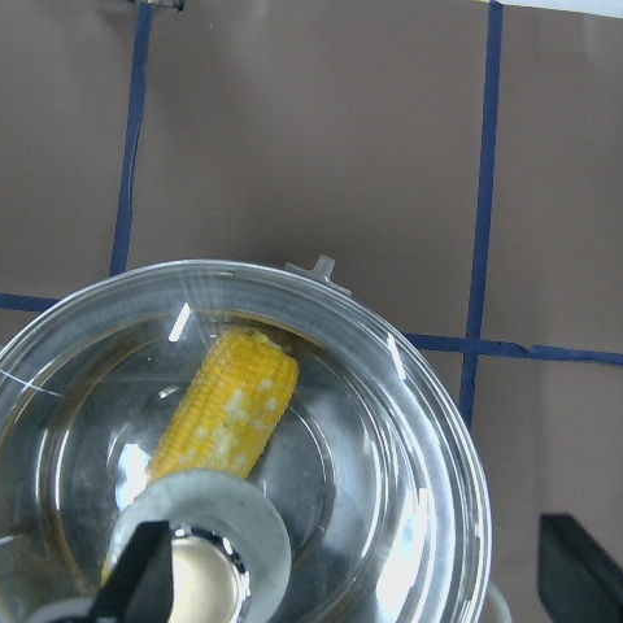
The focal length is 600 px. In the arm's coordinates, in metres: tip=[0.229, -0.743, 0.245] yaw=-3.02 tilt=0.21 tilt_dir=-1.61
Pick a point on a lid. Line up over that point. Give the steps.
Lid: pixel (369, 470)
Where the gripper would land: (317, 439)
Offset right in the picture ≈ 0.030 m
Offset up in the picture ≈ -0.019 m
Picture right, in the arm's axes = (cos(yaw), sin(yaw)) = (cos(-3.02), sin(-3.02)) = (-0.993, -0.121)
Picture up, in the arm's axes = (-sin(yaw), cos(yaw)) = (0.121, -0.993)
Move = offset right × picture right + offset up × picture up = 0.030 × (-0.993, -0.121) + (-0.019) × (0.121, -0.993) = (-0.032, 0.015) m
Target = tip + move = (0.229, -0.743) + (-0.032, 0.015) = (0.197, -0.728) m
Distance to move = √((-0.032)² + 0.015²) = 0.035 m
Lined up before moving (within 0.02 m)? 0.035 ≥ 0.02, so no
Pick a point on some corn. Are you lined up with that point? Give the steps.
Corn: pixel (232, 405)
Where the gripper would land: (317, 439)
Offset right in the picture ≈ -0.045 m
Offset up in the picture ≈ 0.025 m
Picture right, in the arm's axes = (cos(yaw), sin(yaw)) = (cos(-3.02), sin(-3.02)) = (-0.993, -0.121)
Picture up, in the arm's axes = (-sin(yaw), cos(yaw)) = (0.121, -0.993)
Move = offset right × picture right + offset up × picture up = -0.045 × (-0.993, -0.121) + 0.025 × (0.121, -0.993) = (0.048, -0.019) m
Target = tip + move = (0.229, -0.743) + (0.048, -0.019) = (0.277, -0.762) m
Distance to move = √(0.048² + (-0.019)²) = 0.052 m
Lined up (within 0.02 m)? 0.052 ≥ 0.02, so no
